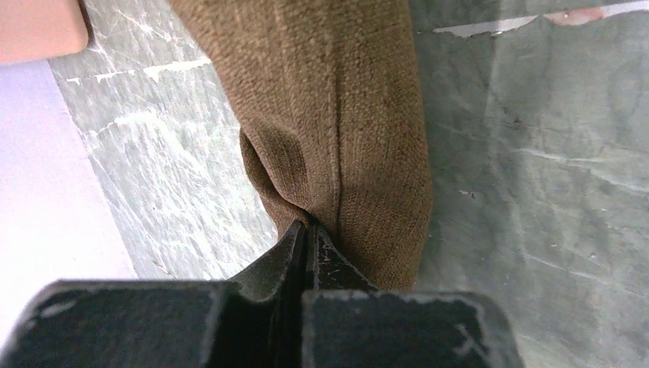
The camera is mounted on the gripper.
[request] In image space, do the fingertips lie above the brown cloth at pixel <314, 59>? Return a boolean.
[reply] False
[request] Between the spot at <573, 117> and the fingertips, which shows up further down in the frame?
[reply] The fingertips
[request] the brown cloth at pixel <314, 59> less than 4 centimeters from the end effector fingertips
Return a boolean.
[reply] False
